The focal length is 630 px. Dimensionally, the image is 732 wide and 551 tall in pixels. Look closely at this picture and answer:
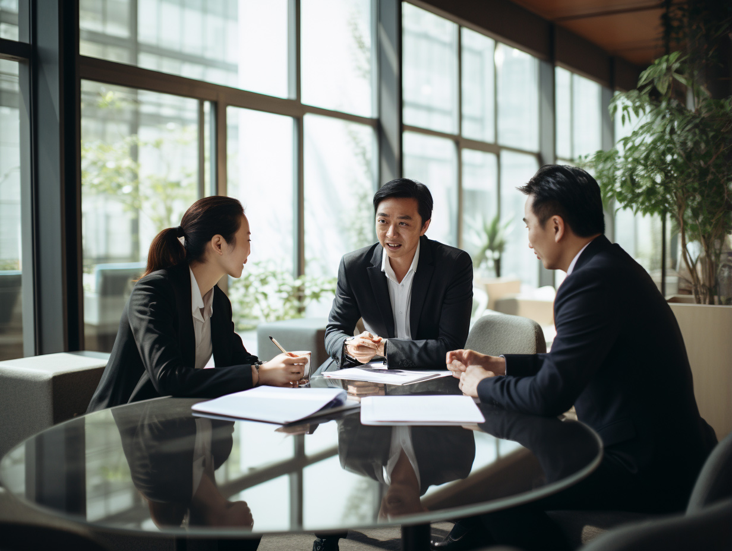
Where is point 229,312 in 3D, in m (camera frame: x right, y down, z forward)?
(-0.46, 0.12, 2.13)

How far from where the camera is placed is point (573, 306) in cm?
144

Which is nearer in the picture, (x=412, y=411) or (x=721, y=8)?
(x=412, y=411)

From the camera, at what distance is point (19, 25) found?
3.30 m

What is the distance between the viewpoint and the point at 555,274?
27.3 ft

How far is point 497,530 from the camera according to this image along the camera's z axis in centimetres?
146

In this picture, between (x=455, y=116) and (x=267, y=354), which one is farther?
(x=455, y=116)

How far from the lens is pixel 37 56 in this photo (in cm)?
334

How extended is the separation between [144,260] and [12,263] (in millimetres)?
780

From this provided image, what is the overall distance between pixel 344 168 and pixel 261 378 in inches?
162

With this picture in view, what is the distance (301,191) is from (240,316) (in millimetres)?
1150

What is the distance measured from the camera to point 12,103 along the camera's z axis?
3328 mm

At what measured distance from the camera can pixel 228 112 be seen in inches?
179

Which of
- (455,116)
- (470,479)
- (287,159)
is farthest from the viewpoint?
(455,116)

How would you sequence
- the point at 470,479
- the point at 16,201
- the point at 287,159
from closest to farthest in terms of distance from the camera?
the point at 470,479 → the point at 16,201 → the point at 287,159

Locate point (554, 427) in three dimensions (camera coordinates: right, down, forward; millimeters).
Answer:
(400, 323, 1334)

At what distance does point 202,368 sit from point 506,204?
654cm

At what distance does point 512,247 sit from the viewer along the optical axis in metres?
7.99

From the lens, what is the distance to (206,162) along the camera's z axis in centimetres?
440

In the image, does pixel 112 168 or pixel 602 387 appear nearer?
pixel 602 387

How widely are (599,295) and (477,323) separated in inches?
39.1

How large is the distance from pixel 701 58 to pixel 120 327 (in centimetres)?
355

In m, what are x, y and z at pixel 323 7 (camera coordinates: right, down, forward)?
(-0.36, -2.29, 5.35)
